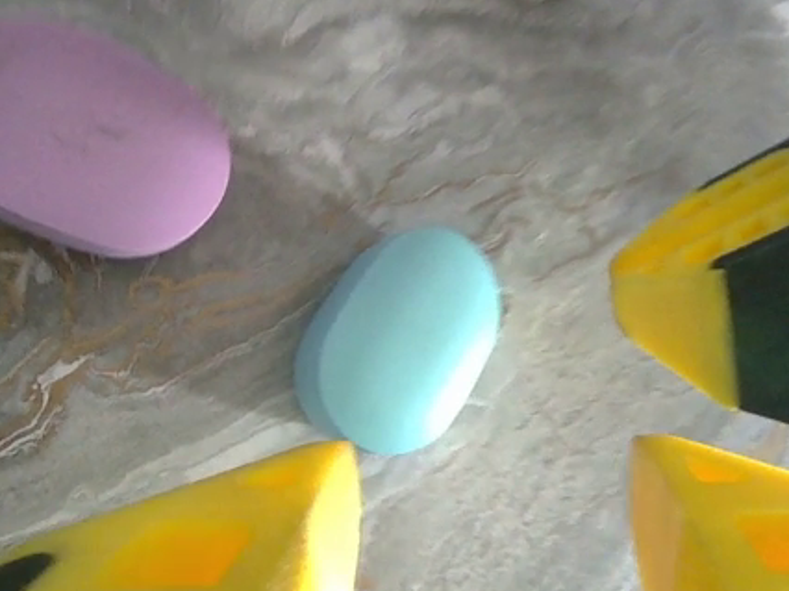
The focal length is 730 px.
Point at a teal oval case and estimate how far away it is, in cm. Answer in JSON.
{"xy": [399, 343], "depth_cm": 17.4}
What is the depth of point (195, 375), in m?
0.172
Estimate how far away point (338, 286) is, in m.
0.184
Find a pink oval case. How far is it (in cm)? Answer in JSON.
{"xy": [45, 121], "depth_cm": 14.1}
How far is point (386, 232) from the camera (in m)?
0.208
